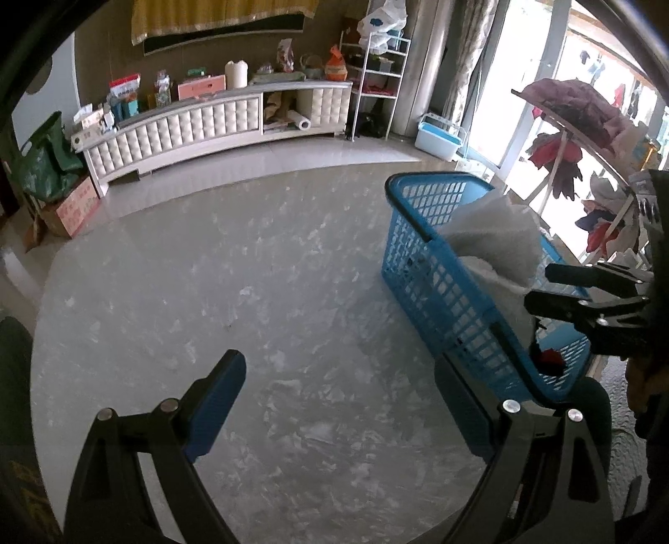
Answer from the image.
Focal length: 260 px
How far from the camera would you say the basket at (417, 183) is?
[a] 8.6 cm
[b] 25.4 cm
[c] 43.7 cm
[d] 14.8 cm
b
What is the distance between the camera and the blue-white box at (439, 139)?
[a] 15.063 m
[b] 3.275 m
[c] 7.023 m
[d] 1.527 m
d
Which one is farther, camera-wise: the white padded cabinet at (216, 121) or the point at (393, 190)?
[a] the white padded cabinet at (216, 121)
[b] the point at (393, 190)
a
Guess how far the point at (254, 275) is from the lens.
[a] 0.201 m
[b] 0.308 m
b
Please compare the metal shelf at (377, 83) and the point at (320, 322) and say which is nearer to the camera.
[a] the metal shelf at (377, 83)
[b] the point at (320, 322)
b
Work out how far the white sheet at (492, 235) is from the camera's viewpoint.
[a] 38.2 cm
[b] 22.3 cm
b
